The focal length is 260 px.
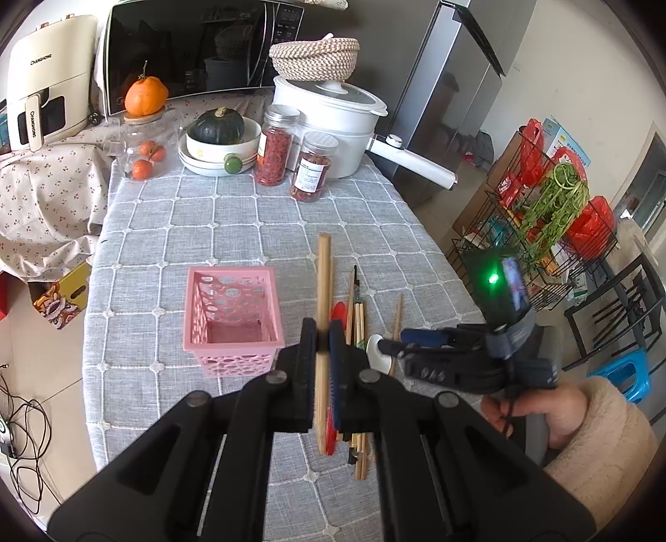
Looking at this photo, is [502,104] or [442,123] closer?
[442,123]

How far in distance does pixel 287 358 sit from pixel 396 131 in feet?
2.178

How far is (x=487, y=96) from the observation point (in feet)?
2.511

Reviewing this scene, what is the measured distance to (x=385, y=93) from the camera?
556mm

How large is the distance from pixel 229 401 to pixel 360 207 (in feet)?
1.495

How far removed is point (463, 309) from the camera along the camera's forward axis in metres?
0.383

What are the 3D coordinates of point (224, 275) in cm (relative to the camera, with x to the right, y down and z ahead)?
(-8.4, 1.2, 21.2)

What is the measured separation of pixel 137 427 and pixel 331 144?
0.462 m

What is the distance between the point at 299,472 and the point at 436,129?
0.838m

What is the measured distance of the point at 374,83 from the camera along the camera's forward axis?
1.836ft

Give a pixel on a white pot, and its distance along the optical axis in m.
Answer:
(333, 121), 0.396 m

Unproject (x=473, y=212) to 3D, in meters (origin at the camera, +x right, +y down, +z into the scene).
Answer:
(0.713, -0.231, 1.036)

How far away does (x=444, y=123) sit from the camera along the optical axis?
653 millimetres

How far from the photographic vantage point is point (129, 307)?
247mm

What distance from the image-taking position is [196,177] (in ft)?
1.382

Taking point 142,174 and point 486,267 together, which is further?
point 142,174

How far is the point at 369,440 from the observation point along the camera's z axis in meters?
0.217

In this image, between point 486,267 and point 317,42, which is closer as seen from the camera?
point 486,267
